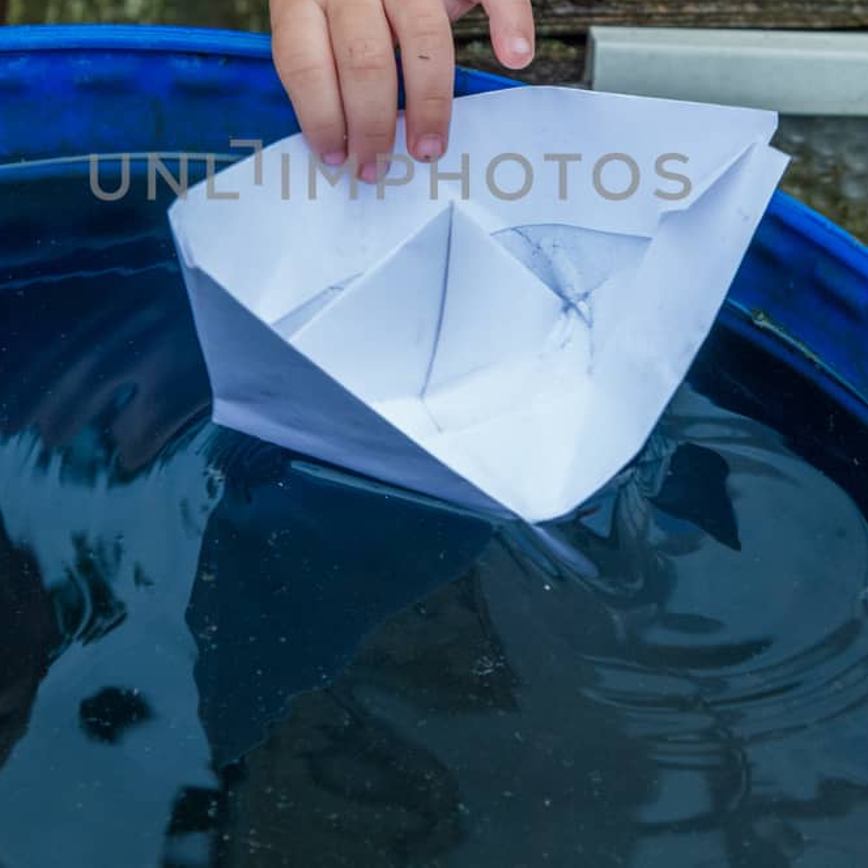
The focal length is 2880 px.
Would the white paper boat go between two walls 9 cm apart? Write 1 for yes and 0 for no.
0
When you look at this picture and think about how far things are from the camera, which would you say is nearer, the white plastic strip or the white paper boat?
The white paper boat.
